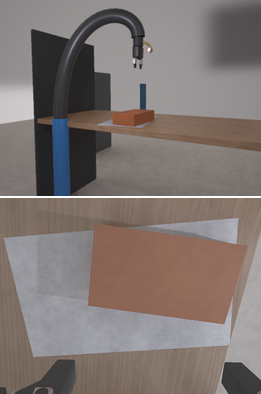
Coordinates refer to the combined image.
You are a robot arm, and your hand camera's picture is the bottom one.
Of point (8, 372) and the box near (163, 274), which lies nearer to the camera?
box near (163, 274)
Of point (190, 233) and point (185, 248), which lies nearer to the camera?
point (185, 248)
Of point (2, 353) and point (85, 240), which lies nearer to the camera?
point (85, 240)
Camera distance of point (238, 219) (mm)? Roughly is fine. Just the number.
364
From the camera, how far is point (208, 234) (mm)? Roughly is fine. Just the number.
373
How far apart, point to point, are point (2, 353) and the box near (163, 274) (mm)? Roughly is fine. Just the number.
387
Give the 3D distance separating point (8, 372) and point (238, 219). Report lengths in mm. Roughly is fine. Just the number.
563
